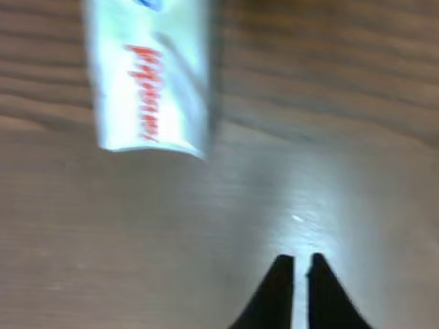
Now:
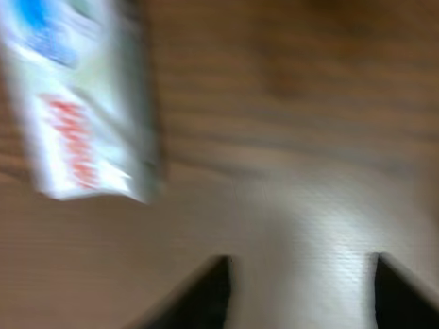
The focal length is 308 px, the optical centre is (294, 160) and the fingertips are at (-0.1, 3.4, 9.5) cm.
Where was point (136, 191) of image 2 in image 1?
[198, 145]
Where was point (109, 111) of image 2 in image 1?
[187, 59]
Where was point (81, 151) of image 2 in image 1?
[149, 100]
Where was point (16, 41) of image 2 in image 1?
out of view
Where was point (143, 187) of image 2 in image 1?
[205, 141]
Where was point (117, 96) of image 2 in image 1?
[197, 45]
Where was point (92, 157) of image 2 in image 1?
[159, 107]
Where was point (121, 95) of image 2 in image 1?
[201, 44]
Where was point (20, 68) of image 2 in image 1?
[98, 5]
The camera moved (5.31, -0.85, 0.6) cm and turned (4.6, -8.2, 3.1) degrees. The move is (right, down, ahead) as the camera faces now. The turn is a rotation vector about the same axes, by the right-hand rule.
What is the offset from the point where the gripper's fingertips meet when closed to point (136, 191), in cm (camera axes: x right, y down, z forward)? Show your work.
In image 1: (198, 145)
Lens distortion: small
Corrected for the turn = (198, 145) rotated by (-4.6, 8.2, -3.1) degrees = (245, 174)
Parallax in x = 245 - 136 = 109 px
Pixels from centre = 245 - 294 = -49 px
Depth = (focal length * move right - pixels from centre * move ahead) / parallax = (308 * 5.31 - (-49) * 0.6) / 109 = (1635.48 - (-29.4)) / 109 = 1664.88 / 109 = 15.3 cm
Right of the camera = (x - centre x) * depth / focal length = (136 - 294) * 15.3 / 308 = -7.8 cm
Down from the camera = (y - centre y) * depth / focal length = (191 - 160) * 15.3 / 308 = 1.5 cm
Offset = (right, down, depth) - fingertips = (-7.8, 1.5, 15.3) - (-0.1, 3.4, 9.5) = (-7.7, -1.9, 5.8) cm
Between the fingers? no
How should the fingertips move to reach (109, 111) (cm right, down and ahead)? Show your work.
In image 1: (187, 59)
Lens distortion: small
Corrected for the turn = (187, 59) rotated by (-4.6, 8.2, -3.1) degrees = (232, 93)
Parallax in x = 232 - 109 = 123 px
Pixels from centre = 232 - 294 = -62 px
Depth = (focal length * move right - pixels from centre * move ahead) / parallax = (308 * 5.31 - (-62) * 0.6) / 123 = (1635.48 - (-37.2)) / 123 = 1672.68 / 123 = 13.6 cm
Right of the camera = (x - centre x) * depth / focal length = (109 - 294) * 13.6 / 308 = -8.2 cm
Down from the camera = (y - centre y) * depth / focal length = (111 - 160) * 13.6 / 308 = -2.2 cm
Offset = (right, down, depth) - fingertips = (-8.2, -2.2, 13.6) - (-0.1, 3.4, 9.5) = (-8.1, -5.6, 4.1) cm
Between the fingers? no
